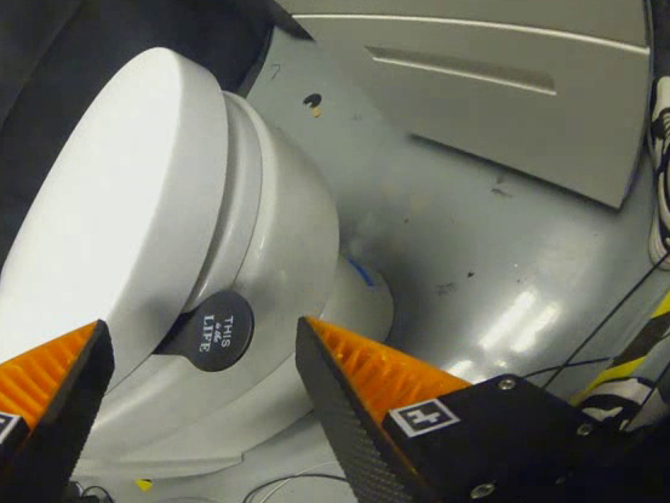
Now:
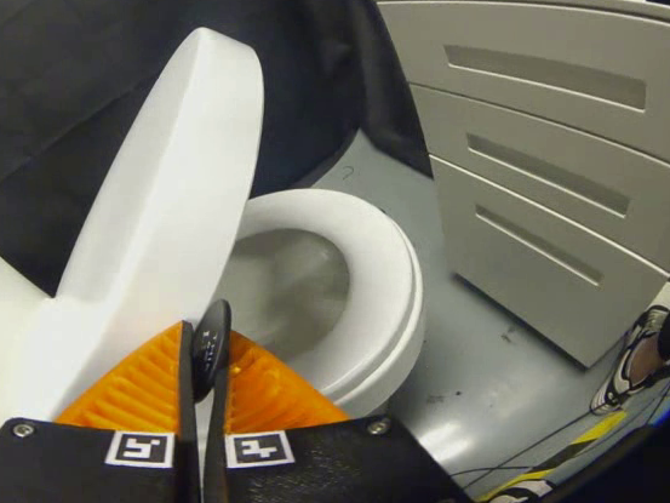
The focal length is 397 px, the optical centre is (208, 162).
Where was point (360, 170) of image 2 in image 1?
[284, 64]
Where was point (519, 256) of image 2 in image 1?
[451, 92]
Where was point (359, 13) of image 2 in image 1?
out of view
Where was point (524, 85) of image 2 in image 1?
out of view
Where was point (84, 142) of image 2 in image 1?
[14, 144]
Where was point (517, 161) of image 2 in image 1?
out of view
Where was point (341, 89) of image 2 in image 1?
out of view
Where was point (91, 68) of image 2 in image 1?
out of view
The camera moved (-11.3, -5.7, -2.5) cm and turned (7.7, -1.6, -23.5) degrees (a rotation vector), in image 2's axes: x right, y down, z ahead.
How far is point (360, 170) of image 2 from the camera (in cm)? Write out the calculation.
In image 1: (284, 64)
Lens distortion: too large to triangulate
Depth by eye ≈ 100.5 cm
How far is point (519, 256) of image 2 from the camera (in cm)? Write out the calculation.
In image 1: (451, 92)
Lens distortion: too large to triangulate
Depth by eye ≈ 33.7 cm
